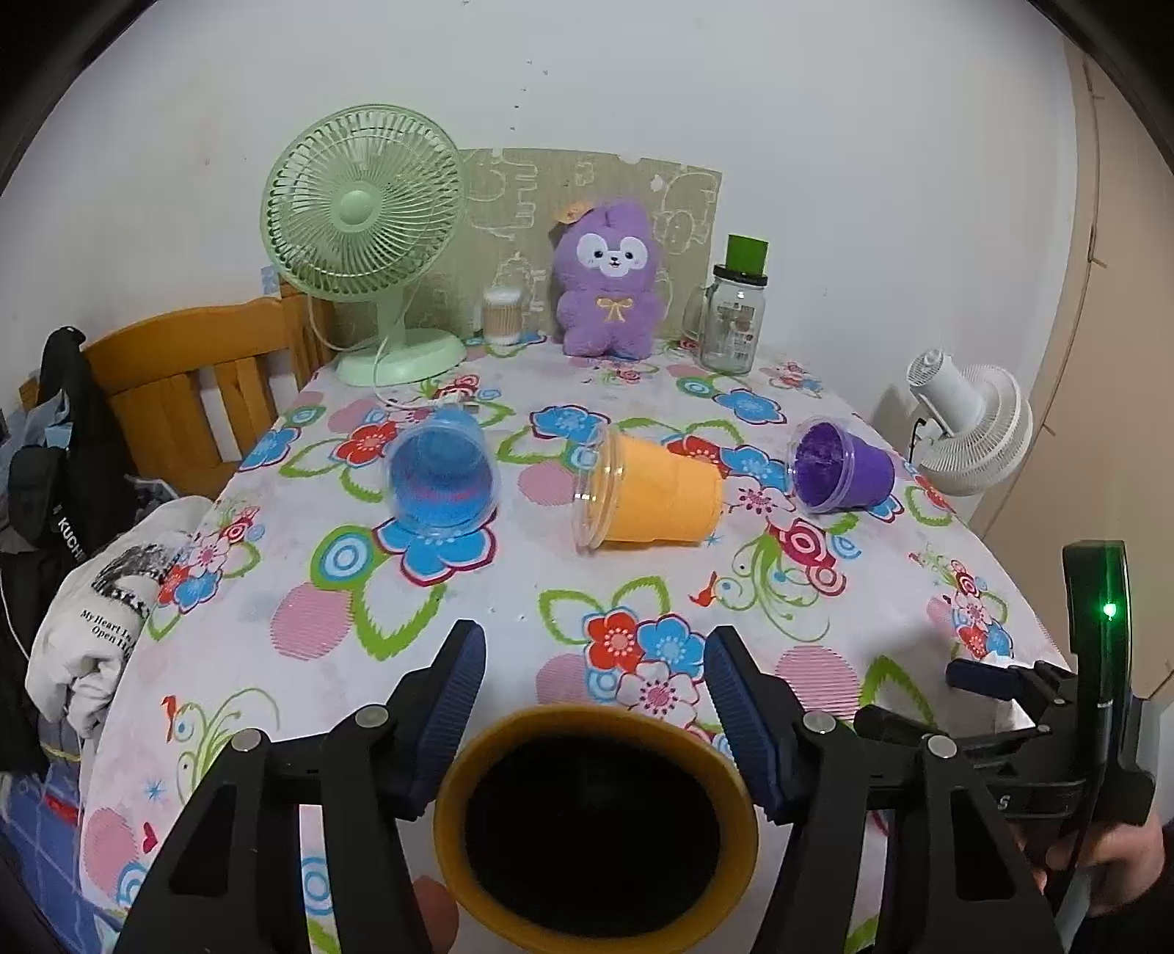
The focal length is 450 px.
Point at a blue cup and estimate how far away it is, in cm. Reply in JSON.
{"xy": [442, 475], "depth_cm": 29.5}
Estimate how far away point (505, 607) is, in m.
0.247
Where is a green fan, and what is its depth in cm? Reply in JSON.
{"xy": [365, 197], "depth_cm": 30.3}
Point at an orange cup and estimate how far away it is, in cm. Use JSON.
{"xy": [637, 492], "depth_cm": 25.2}
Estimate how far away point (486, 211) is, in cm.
51.0
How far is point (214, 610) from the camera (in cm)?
21.1
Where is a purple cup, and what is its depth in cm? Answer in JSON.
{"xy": [829, 461], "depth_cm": 36.2}
